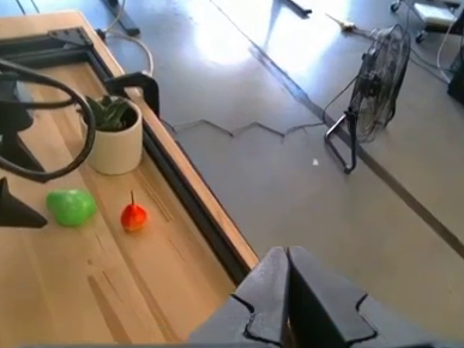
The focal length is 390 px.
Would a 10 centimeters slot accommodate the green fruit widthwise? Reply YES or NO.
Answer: YES
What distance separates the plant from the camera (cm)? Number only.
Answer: 49.0
